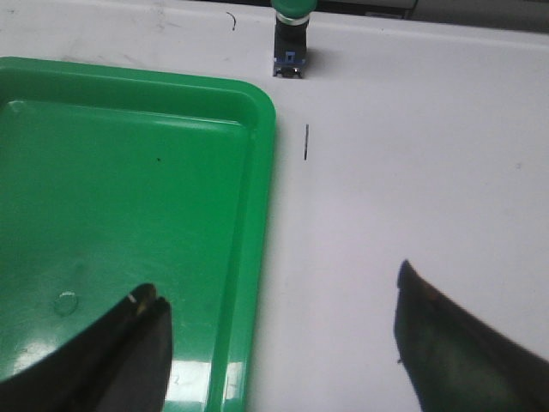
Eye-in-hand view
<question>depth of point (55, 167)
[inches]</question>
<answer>13.5 inches</answer>
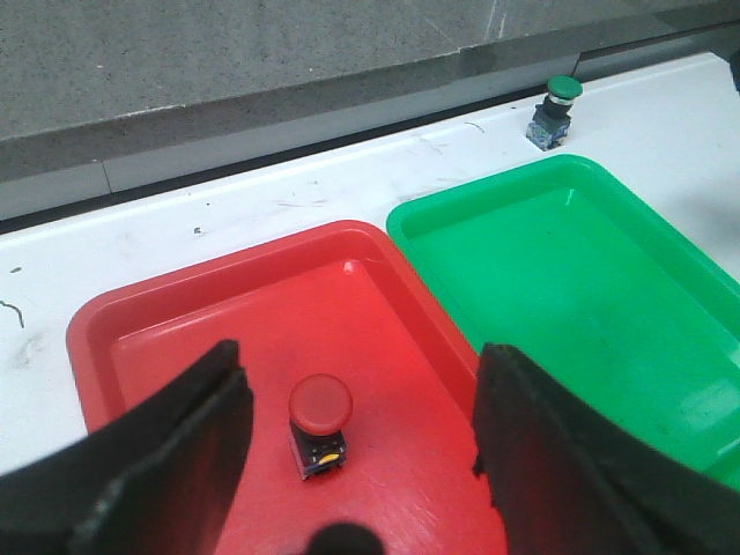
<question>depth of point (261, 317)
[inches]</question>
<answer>18.3 inches</answer>
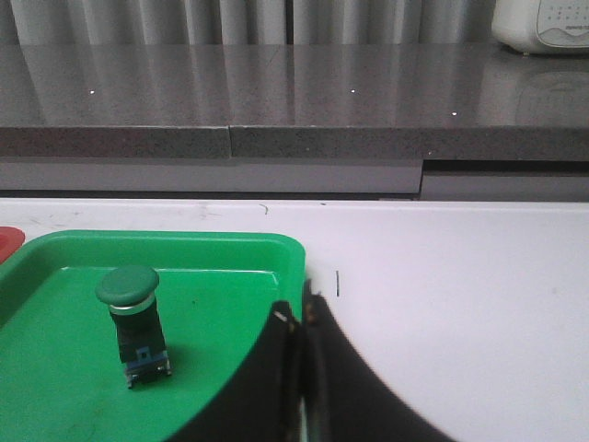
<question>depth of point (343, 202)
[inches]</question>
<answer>21.8 inches</answer>
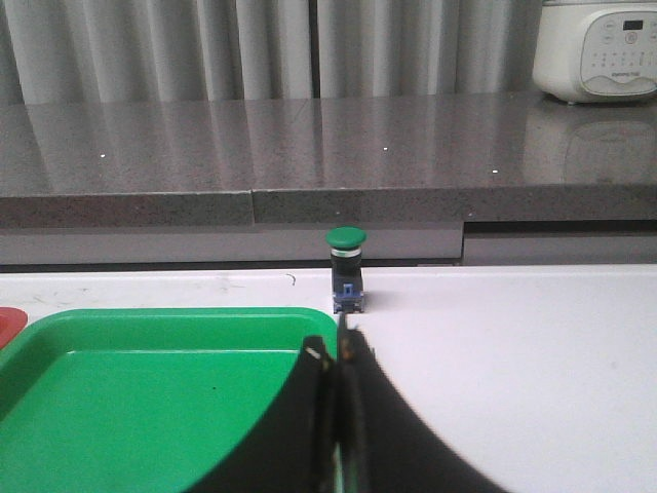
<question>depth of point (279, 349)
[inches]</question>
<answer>16.8 inches</answer>
